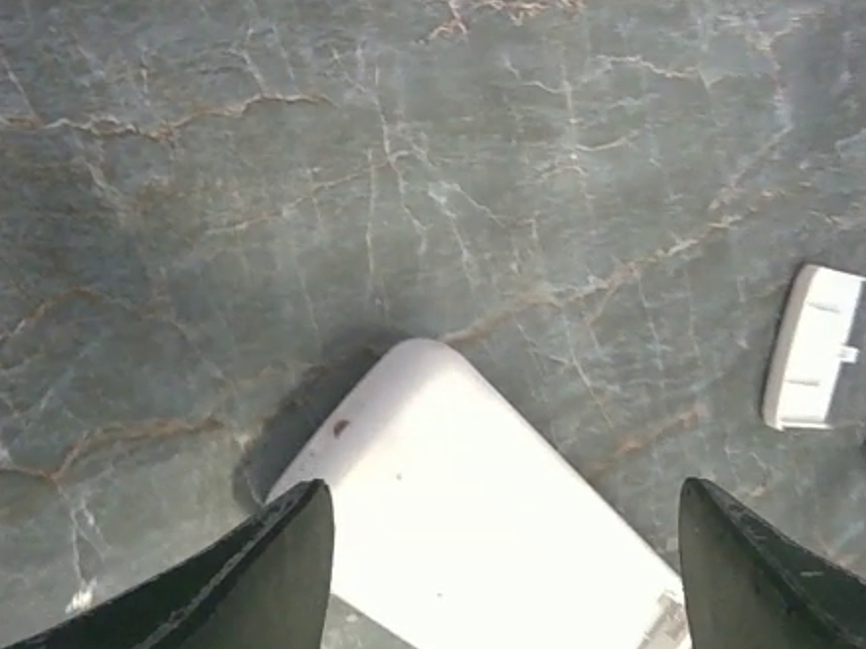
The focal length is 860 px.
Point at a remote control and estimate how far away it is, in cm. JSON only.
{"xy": [483, 576], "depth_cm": 18.9}
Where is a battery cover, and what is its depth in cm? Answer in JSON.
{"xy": [813, 345], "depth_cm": 25.8}
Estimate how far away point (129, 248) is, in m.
0.148
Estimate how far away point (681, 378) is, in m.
0.234
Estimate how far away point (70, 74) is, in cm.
13.6
